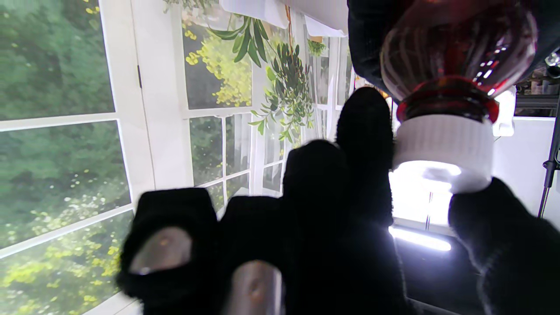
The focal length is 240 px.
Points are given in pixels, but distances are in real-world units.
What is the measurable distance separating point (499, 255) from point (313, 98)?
3.128 ft

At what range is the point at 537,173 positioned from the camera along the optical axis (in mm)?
2379

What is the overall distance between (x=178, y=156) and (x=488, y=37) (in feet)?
1.71

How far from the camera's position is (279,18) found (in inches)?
27.80

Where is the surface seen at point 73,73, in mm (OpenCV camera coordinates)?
(-313, -121, 347)

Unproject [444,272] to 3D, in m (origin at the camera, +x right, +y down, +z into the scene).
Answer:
(1.923, 1.428, 2.884)

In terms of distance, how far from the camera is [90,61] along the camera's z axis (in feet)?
1.18

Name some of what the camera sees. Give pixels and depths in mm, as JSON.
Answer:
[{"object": "white ribbed screw cap", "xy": [442, 147], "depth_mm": 100}]

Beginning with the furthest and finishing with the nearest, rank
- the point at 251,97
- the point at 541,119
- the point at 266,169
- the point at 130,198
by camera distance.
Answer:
1. the point at 541,119
2. the point at 266,169
3. the point at 251,97
4. the point at 130,198

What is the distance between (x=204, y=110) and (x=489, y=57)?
518 millimetres

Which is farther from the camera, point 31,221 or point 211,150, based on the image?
point 211,150

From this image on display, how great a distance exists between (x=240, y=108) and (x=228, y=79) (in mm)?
82

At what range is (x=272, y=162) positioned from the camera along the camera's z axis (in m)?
0.81

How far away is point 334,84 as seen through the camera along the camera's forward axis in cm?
117.4

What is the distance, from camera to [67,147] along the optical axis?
0.36 metres

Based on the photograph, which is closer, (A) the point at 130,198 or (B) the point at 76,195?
(B) the point at 76,195

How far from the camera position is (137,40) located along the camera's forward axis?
1.331 feet

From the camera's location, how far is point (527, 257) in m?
0.09
